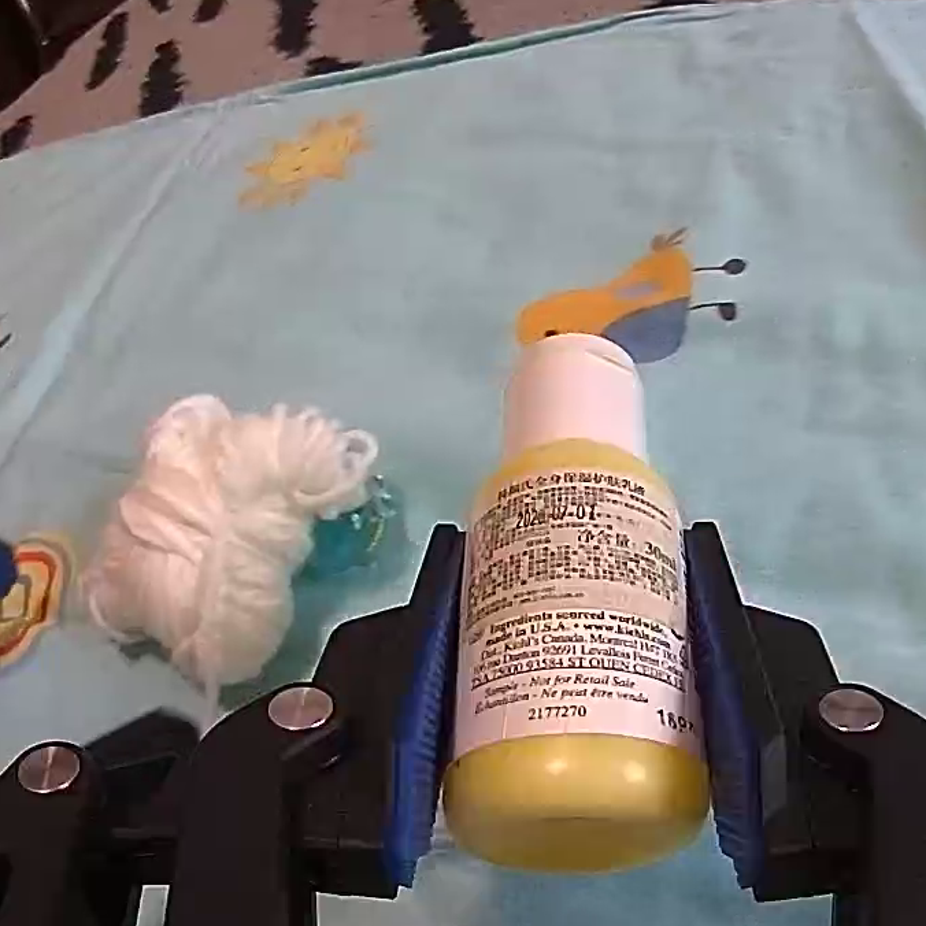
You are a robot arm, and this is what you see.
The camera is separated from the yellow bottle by eight centimetres.
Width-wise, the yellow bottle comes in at three centimetres.
